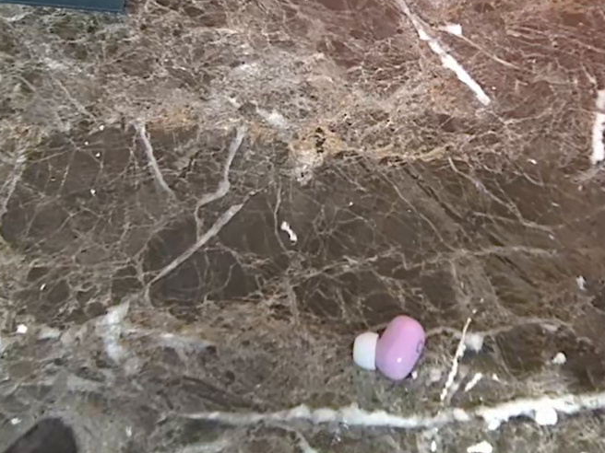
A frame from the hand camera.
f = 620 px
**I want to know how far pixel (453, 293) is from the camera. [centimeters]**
25.8 cm

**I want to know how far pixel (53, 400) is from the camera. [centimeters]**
25.1 cm

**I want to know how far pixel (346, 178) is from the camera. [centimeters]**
27.3 cm

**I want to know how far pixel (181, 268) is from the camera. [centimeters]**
26.4 cm

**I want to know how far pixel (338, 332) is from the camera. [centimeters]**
25.5 cm

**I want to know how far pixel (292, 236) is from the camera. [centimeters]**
26.7 cm

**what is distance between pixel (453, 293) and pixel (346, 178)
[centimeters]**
6.4 cm

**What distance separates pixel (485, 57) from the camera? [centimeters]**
29.0 cm

